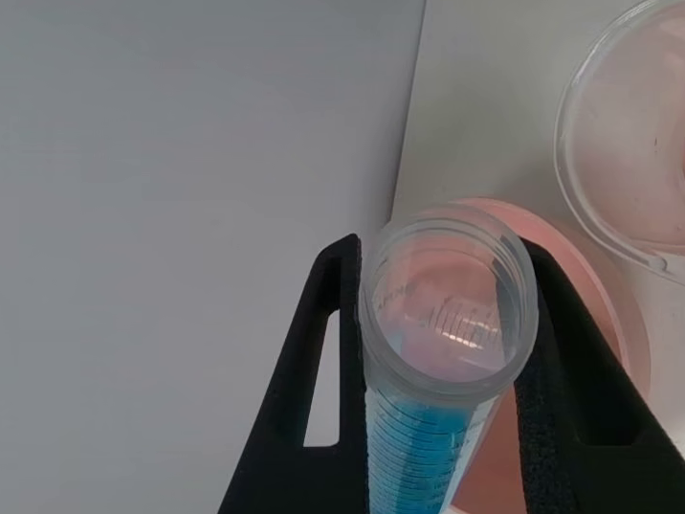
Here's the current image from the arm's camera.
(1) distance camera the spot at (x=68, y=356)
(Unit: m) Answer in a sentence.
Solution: From where the picture was taken, the spot at (x=68, y=356) is about 0.301 m away.
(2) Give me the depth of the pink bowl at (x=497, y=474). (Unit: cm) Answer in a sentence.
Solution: In camera coordinates, the pink bowl at (x=497, y=474) has a depth of 30.4 cm.
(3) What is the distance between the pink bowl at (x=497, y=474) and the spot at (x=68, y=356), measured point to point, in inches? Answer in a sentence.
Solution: The straight-line distance between the pink bowl at (x=497, y=474) and the spot at (x=68, y=356) is 8.6 in.
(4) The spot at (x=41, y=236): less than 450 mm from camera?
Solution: Yes
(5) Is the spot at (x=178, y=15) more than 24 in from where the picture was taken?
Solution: No
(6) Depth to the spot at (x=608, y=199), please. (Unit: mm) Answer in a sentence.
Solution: Along the camera's viewing axis, the spot at (x=608, y=199) is 232 mm out.
